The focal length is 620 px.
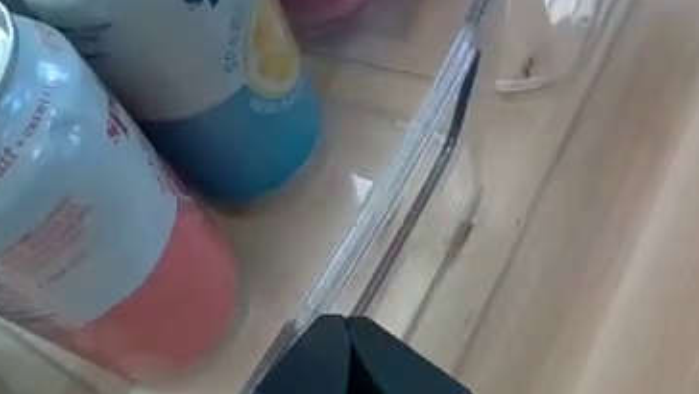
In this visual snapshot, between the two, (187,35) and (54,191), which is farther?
(187,35)

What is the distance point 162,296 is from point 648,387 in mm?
143

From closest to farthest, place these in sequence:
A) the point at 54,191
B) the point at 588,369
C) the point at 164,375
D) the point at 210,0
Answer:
the point at 54,191 → the point at 210,0 → the point at 588,369 → the point at 164,375

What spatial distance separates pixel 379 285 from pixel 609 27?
0.135m

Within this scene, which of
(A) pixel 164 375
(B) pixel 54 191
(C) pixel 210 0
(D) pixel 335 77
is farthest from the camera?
(D) pixel 335 77

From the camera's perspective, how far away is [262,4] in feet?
0.611

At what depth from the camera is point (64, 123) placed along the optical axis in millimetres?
129

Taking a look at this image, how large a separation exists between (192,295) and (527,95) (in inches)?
5.69

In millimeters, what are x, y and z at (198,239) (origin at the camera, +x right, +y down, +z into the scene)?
(-47, 13, 188)

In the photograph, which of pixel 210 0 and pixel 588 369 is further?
pixel 588 369

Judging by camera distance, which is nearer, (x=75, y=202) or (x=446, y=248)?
(x=75, y=202)

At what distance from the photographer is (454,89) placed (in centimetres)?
24.7

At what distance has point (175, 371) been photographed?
0.210m

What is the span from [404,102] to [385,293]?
8.1cm

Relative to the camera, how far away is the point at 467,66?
253 mm

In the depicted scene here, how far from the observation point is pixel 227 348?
0.214 metres

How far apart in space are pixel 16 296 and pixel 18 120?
0.161 feet

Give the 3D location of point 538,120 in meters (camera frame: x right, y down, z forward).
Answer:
(0.068, -0.028, 0.237)

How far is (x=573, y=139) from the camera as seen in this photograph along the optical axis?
0.756 ft

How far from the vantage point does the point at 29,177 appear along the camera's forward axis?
0.407 ft

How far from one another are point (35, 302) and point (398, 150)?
136 millimetres

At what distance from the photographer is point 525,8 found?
0.873ft

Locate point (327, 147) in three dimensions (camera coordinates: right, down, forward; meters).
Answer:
(-0.010, -0.020, 0.250)
